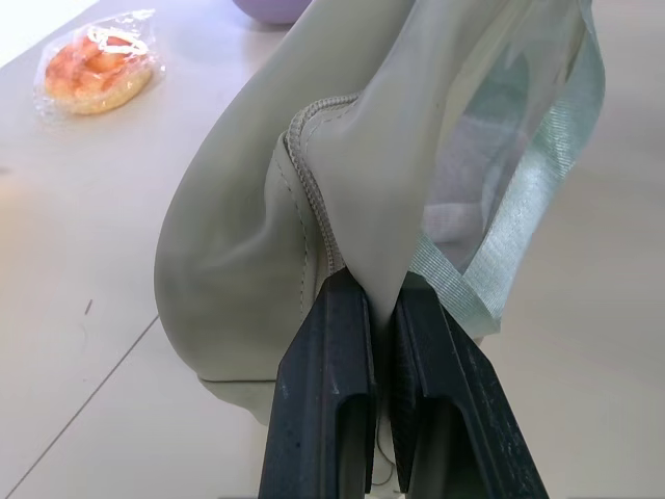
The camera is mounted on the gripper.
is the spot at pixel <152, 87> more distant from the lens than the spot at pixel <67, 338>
Yes
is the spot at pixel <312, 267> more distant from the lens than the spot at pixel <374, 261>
Yes
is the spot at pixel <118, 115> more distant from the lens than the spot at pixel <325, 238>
Yes
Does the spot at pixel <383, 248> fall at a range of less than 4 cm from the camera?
No
